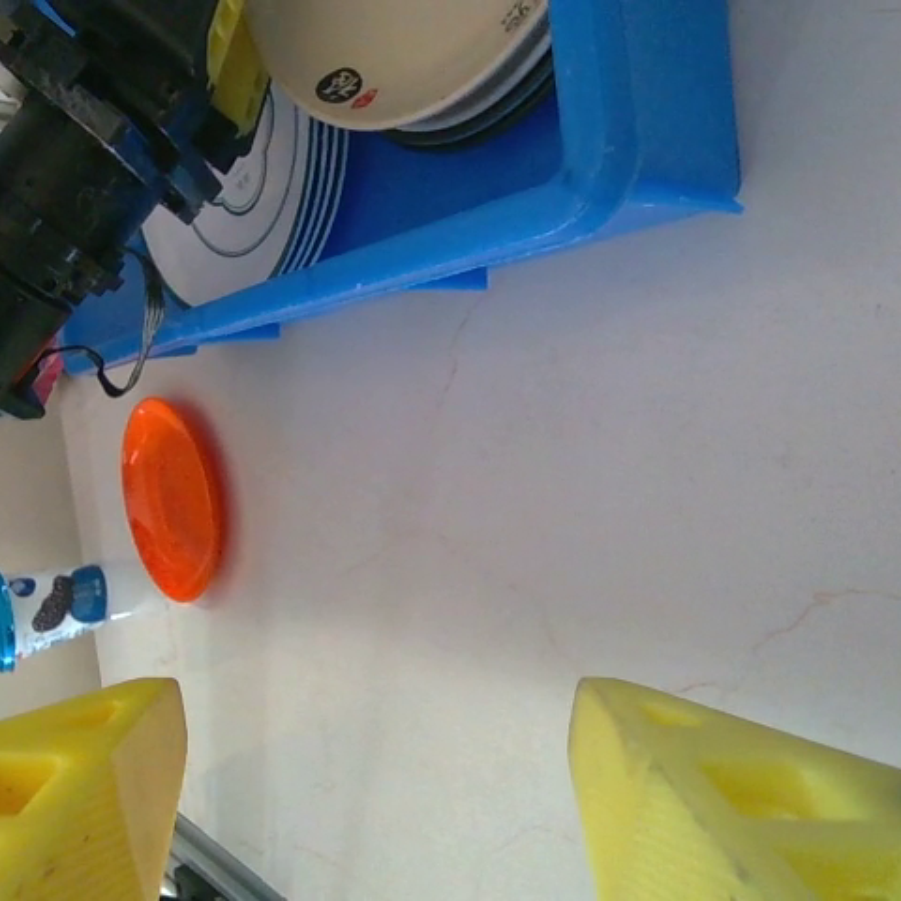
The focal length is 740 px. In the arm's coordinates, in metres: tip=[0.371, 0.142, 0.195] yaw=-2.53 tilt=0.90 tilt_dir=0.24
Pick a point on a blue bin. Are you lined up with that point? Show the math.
Blue bin: at (631, 149)
Where the gripper would land if lowered straight down: (858, 498)
Offset right in the picture ~ -0.026 m
Offset up in the picture ~ 0.085 m
Picture right, in the arm's axes = (cos(yaw), sin(yaw)) = (cos(-2.53), sin(-2.53)) = (-0.819, -0.574)
Picture up, in the arm's axes = (-sin(yaw), cos(yaw)) = (0.574, -0.819)
Move = offset right * picture right + offset up * picture up = -0.026 * (-0.819, -0.574) + 0.085 * (0.574, -0.819) = (0.070, -0.055) m
New position = tip + move = (0.371, 0.142) + (0.070, -0.055) = (0.441, 0.087) m
Length of the move = sqrt(0.070**2 + (-0.055)**2) = 0.089 m
Lined up (within 0.02 m)? 0.089 >= 0.02, so no
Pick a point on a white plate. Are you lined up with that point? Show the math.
White plate: at (365, 64)
Where the gripper would land if lowered straight down: (858, 498)
Offset right in the picture ~ -0.164 m
Offset up in the picture ~ 0.143 m
Picture right, in the arm's axes = (cos(yaw), sin(yaw)) = (cos(-2.53), sin(-2.53)) = (-0.819, -0.574)
Picture up, in the arm's axes = (-sin(yaw), cos(yaw)) = (0.574, -0.819)
Move = offset right * picture right + offset up * picture up = -0.164 * (-0.819, -0.574) + 0.143 * (0.574, -0.819) = (0.216, -0.023) m
New position = tip + move = (0.371, 0.142) + (0.216, -0.023) = (0.587, 0.119) m
Length of the move = sqrt(0.216**2 + (-0.023)**2) = 0.217 m
Lined up (within 0.02 m)? 0.217 >= 0.02, so no
